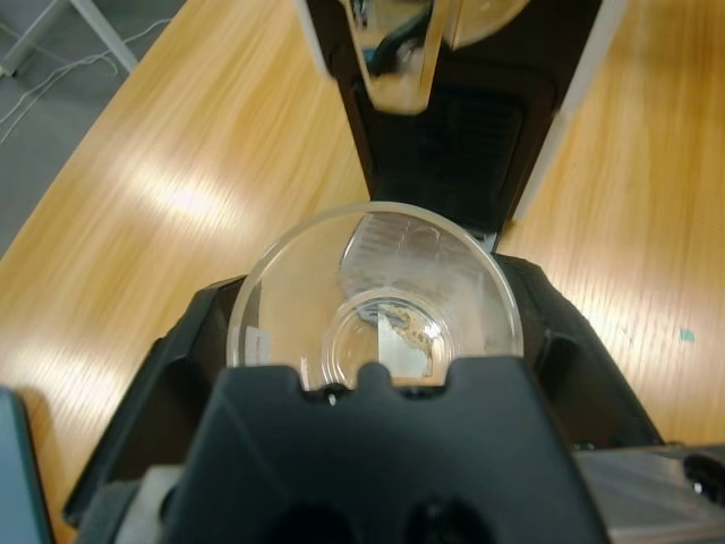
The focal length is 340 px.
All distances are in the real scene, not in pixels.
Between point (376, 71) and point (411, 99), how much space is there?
0.039ft

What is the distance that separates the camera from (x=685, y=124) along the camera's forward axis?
0.749 feet

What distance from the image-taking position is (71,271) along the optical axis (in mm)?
282

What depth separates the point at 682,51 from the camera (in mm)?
248

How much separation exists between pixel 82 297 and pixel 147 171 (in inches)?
4.84

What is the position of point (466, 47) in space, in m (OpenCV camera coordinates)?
(0.031, -0.079, 0.107)

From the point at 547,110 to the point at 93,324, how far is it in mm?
325

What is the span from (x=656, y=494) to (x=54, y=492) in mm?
329

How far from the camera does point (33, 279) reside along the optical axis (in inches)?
11.33

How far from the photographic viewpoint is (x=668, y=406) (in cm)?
17.8

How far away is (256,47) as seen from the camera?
1.096ft

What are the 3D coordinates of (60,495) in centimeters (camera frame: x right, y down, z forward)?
(-21.0, 13.7, 22.0)

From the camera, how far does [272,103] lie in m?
0.304

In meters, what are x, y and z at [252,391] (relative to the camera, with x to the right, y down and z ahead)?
(-0.019, 0.016, 0.054)

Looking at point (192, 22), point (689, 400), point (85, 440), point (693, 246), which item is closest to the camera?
point (689, 400)

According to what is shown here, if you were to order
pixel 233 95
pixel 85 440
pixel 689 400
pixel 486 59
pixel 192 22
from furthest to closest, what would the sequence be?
pixel 192 22
pixel 233 95
pixel 85 440
pixel 689 400
pixel 486 59

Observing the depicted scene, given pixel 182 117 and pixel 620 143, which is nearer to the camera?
pixel 620 143

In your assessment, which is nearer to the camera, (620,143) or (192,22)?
(620,143)

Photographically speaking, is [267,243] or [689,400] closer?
[689,400]

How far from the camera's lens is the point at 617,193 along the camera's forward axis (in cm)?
22.1

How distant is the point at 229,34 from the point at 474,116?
350 mm

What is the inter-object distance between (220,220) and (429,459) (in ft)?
0.896

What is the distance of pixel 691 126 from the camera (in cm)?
22.7
